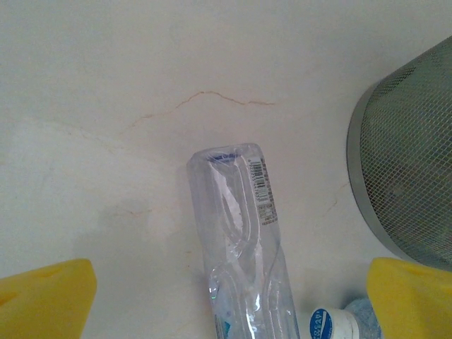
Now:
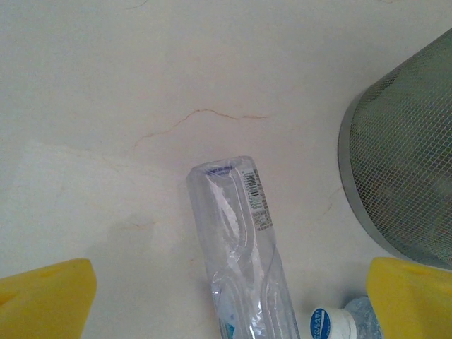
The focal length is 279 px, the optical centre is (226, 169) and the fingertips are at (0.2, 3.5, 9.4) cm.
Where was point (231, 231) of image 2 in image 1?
[233, 223]
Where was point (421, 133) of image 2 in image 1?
[440, 127]
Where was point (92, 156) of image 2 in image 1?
[85, 135]
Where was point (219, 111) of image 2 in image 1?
[224, 94]
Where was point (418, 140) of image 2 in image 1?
[435, 134]
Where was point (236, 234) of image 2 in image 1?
[238, 227]
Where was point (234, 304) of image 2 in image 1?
[232, 301]
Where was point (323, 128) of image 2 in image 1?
[332, 119]
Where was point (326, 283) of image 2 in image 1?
[328, 283]
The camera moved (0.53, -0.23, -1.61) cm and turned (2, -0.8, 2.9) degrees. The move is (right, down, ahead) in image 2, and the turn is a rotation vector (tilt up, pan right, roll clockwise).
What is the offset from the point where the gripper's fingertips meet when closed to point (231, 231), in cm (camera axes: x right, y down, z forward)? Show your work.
Match in image 1: (233, 223)
Lens distortion: small, but the parallax is too slight for a reliable depth
Depth by eye ≈ 18.8 cm
Right of the camera = (x − centre x) × depth ÷ focal length = (231 − 226) × 18.8 ÷ 279 = 0.3 cm
Down from the camera = (y − centre y) × depth ÷ focal length = (231 − 169) × 18.8 ÷ 279 = 4.2 cm
From the fingertips = (right, down, depth) − fingertips = (0.3, 4.2, 18.8) − (0.2, 3.5, 9.4) = (0.1, 0.7, 9.4) cm
Would the fingertips close on that exact spot? no
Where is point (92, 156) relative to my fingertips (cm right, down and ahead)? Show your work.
Match in image 1: (85, 135)
Lens distortion: small
With the camera's turn undone = (85, 135) rotated by (-2, 0.8, -2.9) degrees = (89, 152)
Parallax in y = 152 − 156 = -4 px, too small to triangulate
Depth by eye ≈ 21.4 cm
Right of the camera = (x − centre x) × depth ÷ focal length = (92 − 226) × 21.4 ÷ 279 = -10.3 cm
Down from the camera = (y − centre y) × depth ÷ focal length = (156 − 169) × 21.4 ÷ 279 = -1.0 cm
From the fingertips = (right, down, depth) − fingertips = (-10.3, -1.0, 21.4) − (0.2, 3.5, 9.4) = (-10.5, -4.5, 12.0) cm
Would the fingertips close on that exact spot? no
